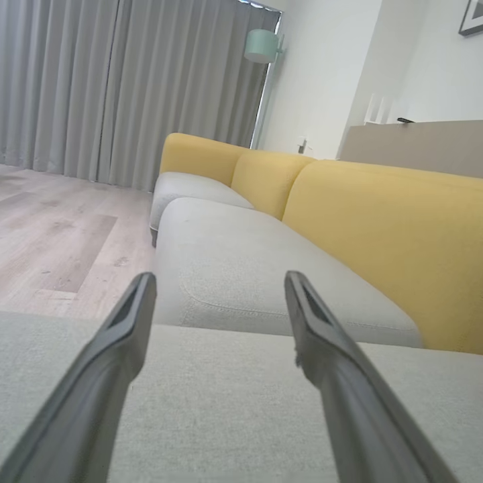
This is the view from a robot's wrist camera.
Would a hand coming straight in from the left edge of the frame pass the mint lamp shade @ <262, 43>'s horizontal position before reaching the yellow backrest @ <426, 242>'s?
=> yes
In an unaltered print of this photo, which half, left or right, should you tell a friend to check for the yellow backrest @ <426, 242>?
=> right
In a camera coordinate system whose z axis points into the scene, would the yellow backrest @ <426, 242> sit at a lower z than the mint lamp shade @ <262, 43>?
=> yes
